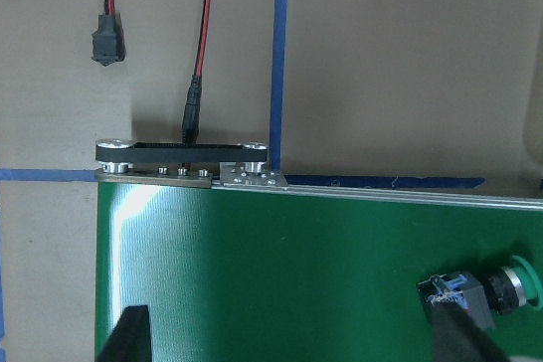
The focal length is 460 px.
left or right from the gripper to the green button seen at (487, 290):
right
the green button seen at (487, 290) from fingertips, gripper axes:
6.1 inches right, 2.5 inches down, 6.5 inches forward
